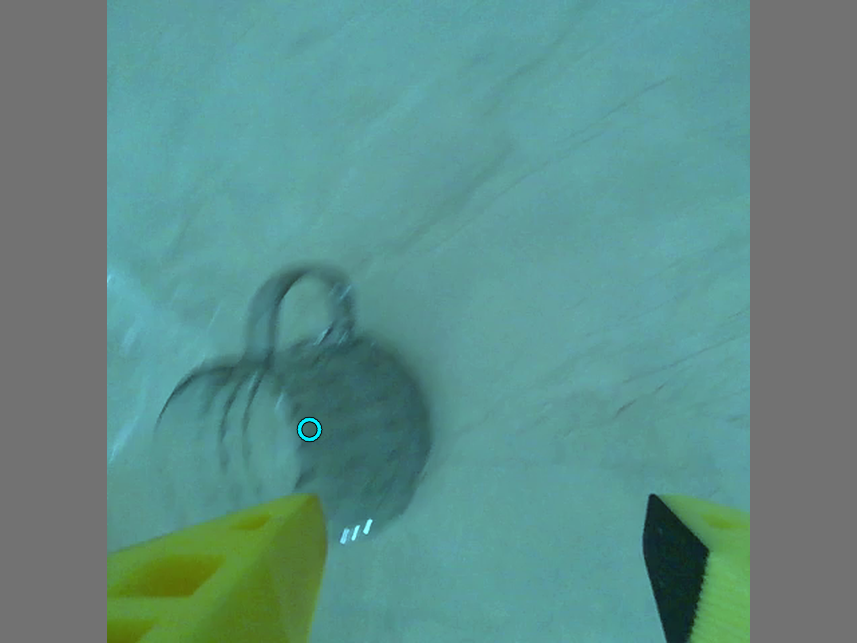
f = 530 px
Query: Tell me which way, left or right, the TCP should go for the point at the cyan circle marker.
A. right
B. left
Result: B
